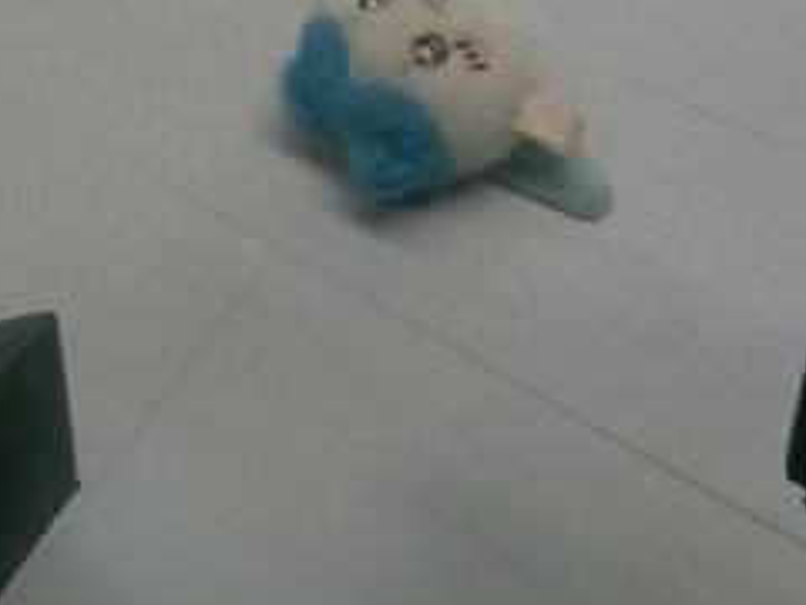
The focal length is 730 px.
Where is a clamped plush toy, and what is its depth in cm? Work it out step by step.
Pixel: (414, 82)
Edge pixels: (371, 196), (530, 37)
Apparent span = √((530 - 371)² + (196 - 37)²) = 225 px
True span ≈ 5.3 cm
Depth = focal length · true span / apparent span = 730 · 5.3 / 225 = 17.2 cm
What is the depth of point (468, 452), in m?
0.16
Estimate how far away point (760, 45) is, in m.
0.20
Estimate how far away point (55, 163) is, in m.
0.20
